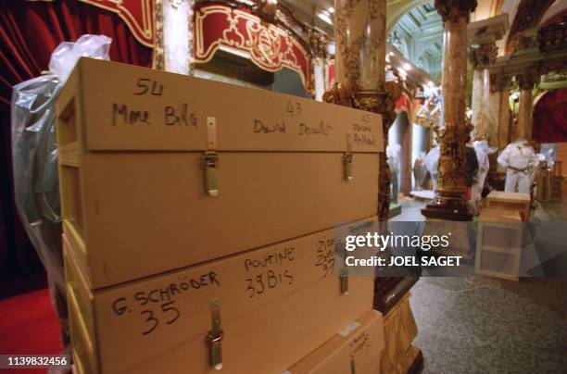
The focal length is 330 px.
<question>Tell me how far it is between the large wooden crate at (x=201, y=169) and the metal latch on crate at (x=211, y=158).</question>
<answer>~3.5 centimetres</answer>
<question>The metal clasp at (x=215, y=336) is how far from the camera?</question>
<answer>~82.0 centimetres</answer>
<question>which one closer to camera, the spot at pixel (x=348, y=217) or the metal latch on crate at (x=211, y=158)?</question>
<answer>the metal latch on crate at (x=211, y=158)</answer>
<question>is the wooden crate lid at (x=194, y=107) further away than 160 centimetres from cam
Return a boolean.</question>
<answer>false</answer>
<question>Depth comparison between the spot at pixel (x=267, y=313) and the large wooden crate at (x=201, y=169): which is farther?</question>
<answer>the spot at pixel (x=267, y=313)</answer>
<question>How far are the metal clasp at (x=215, y=336) and the wooden crate lid at (x=194, y=107) from each other?</question>
<answer>~55.1 centimetres</answer>
<question>If I'm looking through this camera, how far away is the spot at pixel (x=123, y=249)?</question>
<answer>~69.0 centimetres</answer>
<question>The spot at pixel (x=94, y=311) is how far from the camera?</question>
<answer>~66.0 centimetres</answer>
